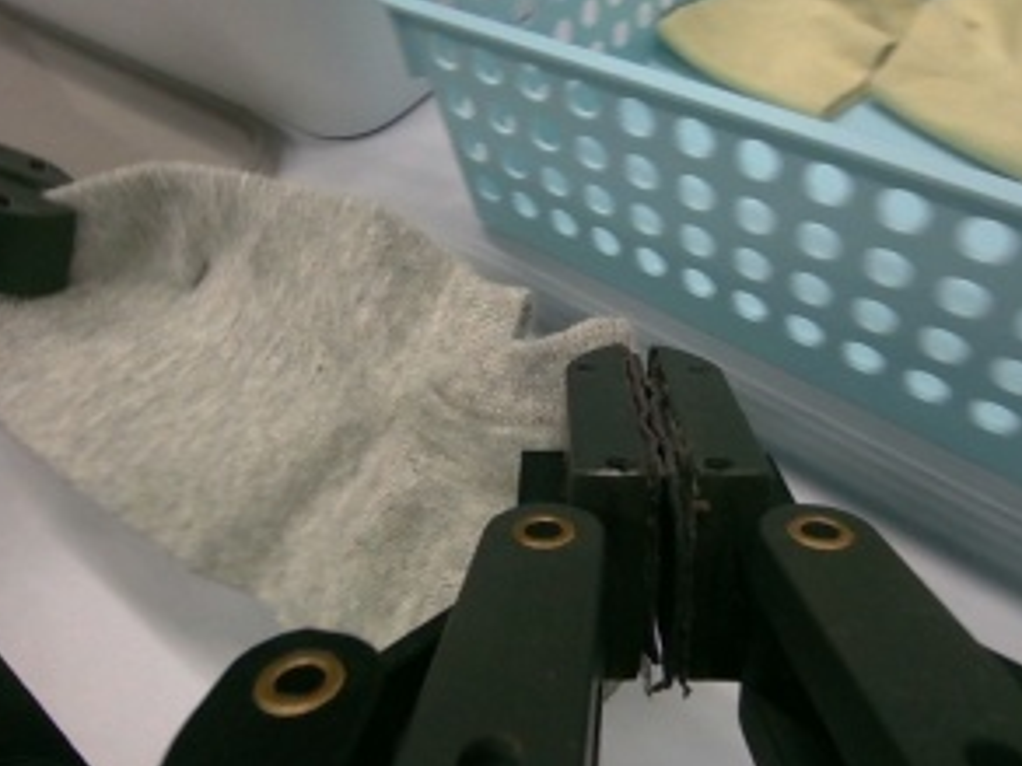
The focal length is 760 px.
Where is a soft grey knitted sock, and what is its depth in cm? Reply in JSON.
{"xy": [278, 383], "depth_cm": 15.6}
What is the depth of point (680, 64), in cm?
29.1
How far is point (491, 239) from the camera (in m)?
0.249
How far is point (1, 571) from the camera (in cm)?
19.7
